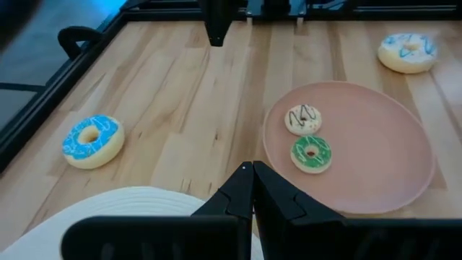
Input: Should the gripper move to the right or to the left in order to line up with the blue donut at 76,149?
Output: left
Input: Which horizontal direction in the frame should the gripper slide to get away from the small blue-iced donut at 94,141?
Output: right
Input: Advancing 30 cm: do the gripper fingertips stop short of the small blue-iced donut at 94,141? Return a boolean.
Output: false
